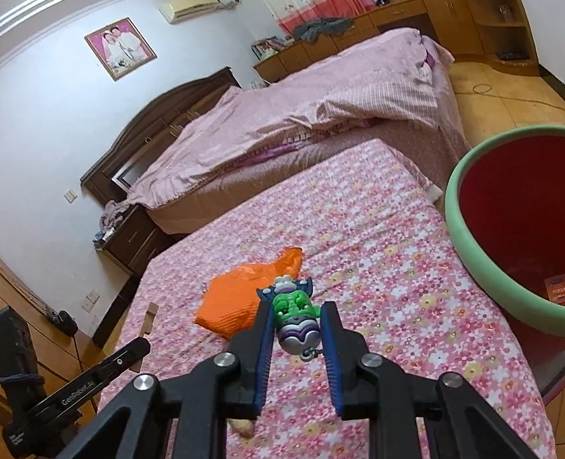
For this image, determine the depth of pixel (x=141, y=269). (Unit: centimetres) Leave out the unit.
176.3
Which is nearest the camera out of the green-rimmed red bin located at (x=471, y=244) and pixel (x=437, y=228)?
green-rimmed red bin located at (x=471, y=244)
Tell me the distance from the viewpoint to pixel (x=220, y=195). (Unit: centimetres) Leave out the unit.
120.1
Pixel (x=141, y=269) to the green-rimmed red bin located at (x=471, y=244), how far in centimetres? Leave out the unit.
199.6
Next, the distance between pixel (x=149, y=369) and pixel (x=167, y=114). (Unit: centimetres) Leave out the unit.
251.0
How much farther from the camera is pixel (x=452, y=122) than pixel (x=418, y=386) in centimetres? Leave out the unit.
54.3
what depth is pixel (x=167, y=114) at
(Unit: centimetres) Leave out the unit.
225.7
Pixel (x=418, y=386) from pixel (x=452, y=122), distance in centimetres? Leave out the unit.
77.8
